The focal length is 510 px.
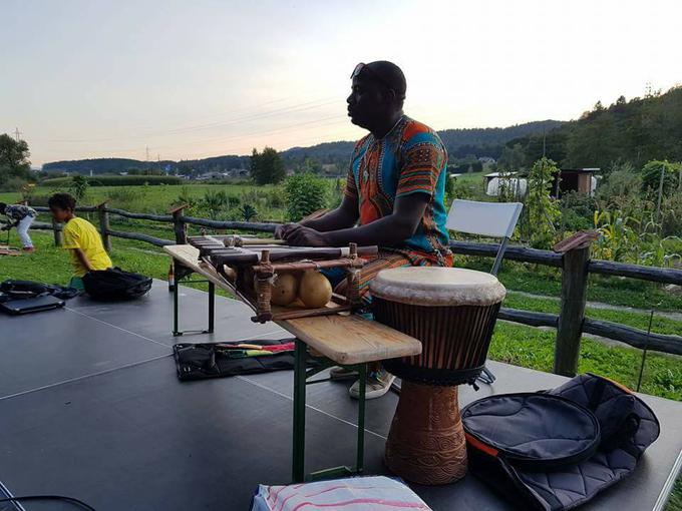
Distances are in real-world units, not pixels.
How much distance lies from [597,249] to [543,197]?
147 cm

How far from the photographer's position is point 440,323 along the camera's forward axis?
5.64 feet

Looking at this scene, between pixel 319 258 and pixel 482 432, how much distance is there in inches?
36.7

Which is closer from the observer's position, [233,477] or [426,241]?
[233,477]

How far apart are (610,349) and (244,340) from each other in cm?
330

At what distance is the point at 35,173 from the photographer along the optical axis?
39.9 metres

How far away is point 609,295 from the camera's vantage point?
21.5 ft

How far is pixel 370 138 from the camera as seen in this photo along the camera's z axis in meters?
2.46

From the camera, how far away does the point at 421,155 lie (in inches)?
83.0

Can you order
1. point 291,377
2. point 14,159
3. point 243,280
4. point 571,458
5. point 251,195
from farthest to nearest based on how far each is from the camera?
point 14,159
point 251,195
point 291,377
point 243,280
point 571,458

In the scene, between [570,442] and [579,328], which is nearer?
[570,442]

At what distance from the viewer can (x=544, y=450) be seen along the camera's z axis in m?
1.80

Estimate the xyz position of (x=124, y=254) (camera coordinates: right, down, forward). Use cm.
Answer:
(-363, -1, 856)

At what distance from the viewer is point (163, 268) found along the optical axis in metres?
7.68

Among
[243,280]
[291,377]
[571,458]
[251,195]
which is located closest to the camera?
[571,458]

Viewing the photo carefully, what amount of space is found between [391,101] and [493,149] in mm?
31686

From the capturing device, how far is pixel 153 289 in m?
5.02

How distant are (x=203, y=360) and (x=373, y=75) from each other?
1803 millimetres

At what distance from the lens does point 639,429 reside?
1.96 meters

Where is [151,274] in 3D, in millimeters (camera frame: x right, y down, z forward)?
(-2587, 254, 6980)

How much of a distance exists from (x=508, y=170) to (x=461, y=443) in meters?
7.91

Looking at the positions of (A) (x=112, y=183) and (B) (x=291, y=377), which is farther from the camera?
(A) (x=112, y=183)

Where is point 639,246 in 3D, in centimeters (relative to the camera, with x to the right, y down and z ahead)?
(393, -11, 673)
